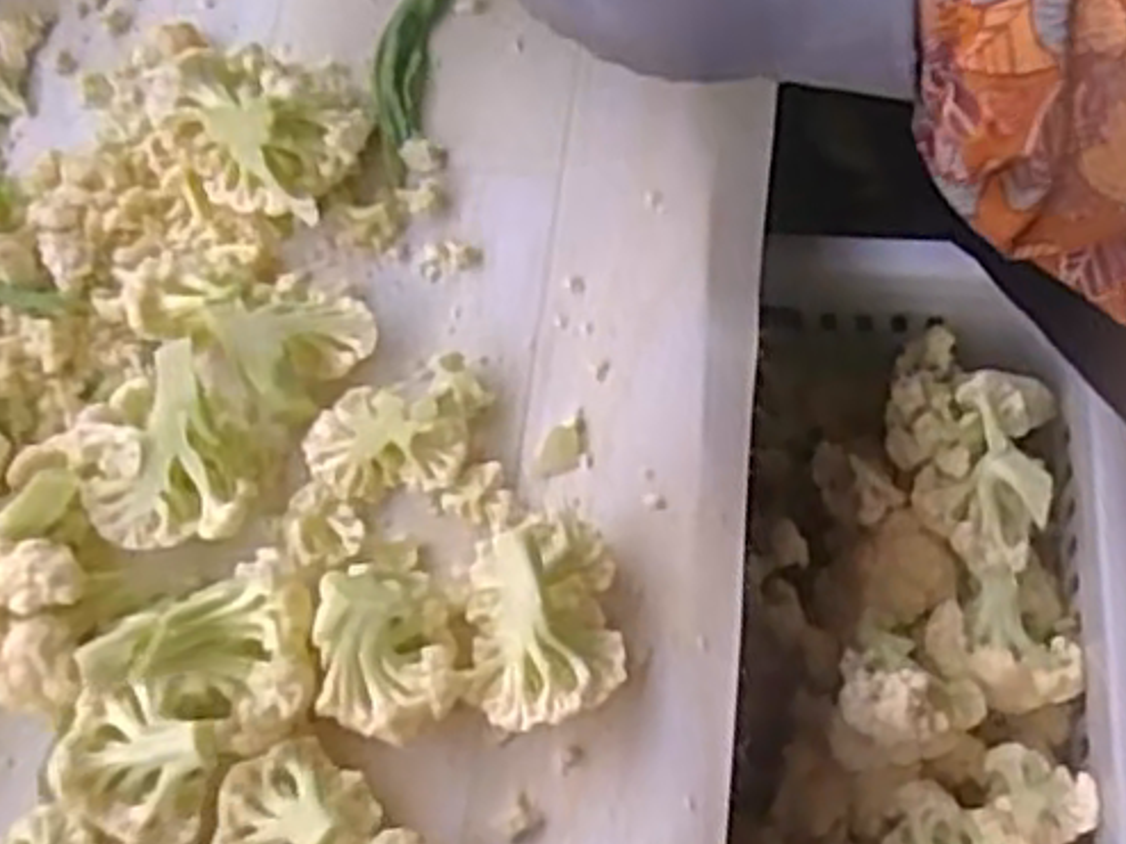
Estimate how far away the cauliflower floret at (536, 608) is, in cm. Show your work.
Opposite edges: (546, 511), (546, 726)
Physical size ≈ 6.7 cm
Size in the image = 726 - 511 = 215 px
Focal length ≈ 1340 px
Distance = focal length · physical size / size in the image = 1340 · 6.7 / 215 = 41.8 cm
